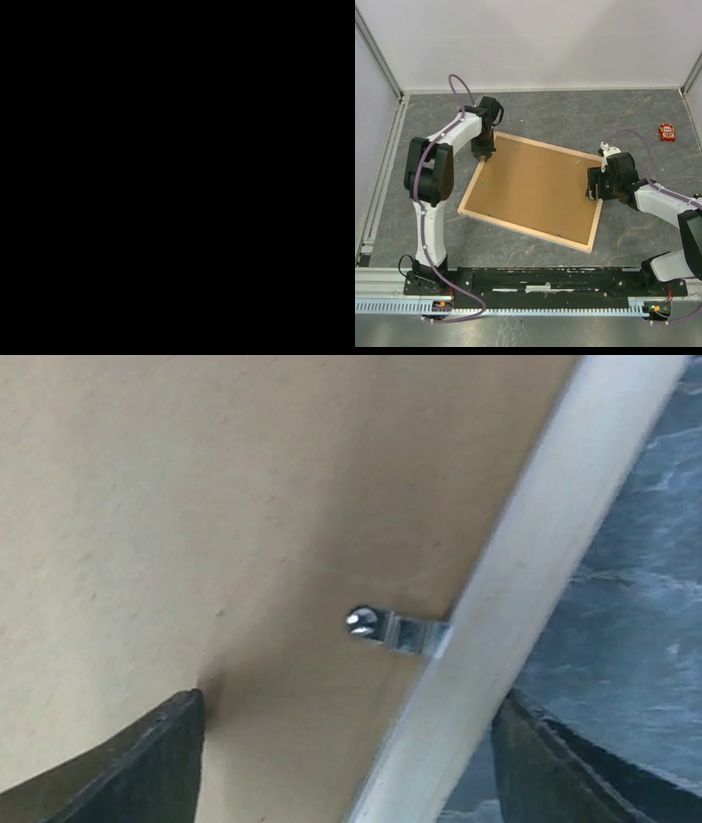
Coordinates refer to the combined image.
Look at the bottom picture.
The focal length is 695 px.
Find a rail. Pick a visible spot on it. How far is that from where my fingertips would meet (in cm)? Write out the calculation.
Where the fingertips would meet: at (346, 705), depth ≈ 15.0 cm
Rail: at (576, 480), depth ≈ 14.2 cm
Forward = object depth − fingertip depth = 14.2 − 15.0 = -0.8 cm
Right of the fingertips ≈ 4.7 cm
Down from the fingertips ≈ -4.7 cm
Distance = √(forward² + right² + down²) = √((-0.8)² + 4.7² + (-4.7)²) = 6.7 cm
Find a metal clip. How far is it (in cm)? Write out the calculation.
Pixel: (391, 629)
Opposite edges: (345, 620), (440, 641)
Size in pixels = √((440 − 345)² + (641 − 620)²) = 97 px
Actual size ≈ 2.2 cm
Depth = focal length × actual size / size in pixels = 695 × 2.2 / 97 = 15.8 cm
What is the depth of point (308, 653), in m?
0.16
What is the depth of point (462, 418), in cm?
14.2
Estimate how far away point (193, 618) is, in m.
0.16
